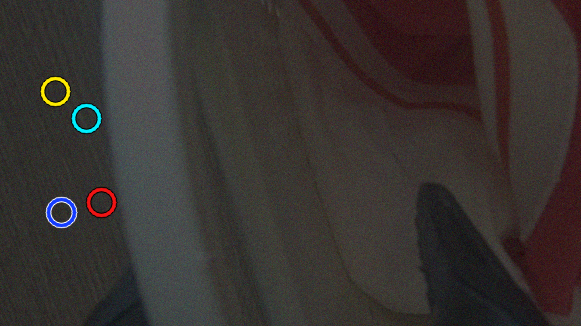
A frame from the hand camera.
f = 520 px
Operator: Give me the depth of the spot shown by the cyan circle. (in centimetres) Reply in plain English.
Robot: Approximately 24.1 centimeters.
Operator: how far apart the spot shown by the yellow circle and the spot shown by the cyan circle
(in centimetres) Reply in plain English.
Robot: Roughly 1.8 centimeters in a straight line.
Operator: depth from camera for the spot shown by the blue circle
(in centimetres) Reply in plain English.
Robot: The camera is 24.9 centimeters from the spot shown by the blue circle.
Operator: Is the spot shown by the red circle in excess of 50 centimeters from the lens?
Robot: no
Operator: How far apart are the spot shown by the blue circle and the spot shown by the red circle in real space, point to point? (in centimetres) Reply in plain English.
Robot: Around 2.0 centimeters, point to point.
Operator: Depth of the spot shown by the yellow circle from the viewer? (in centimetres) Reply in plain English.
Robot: The depth is 23.9 centimeters.
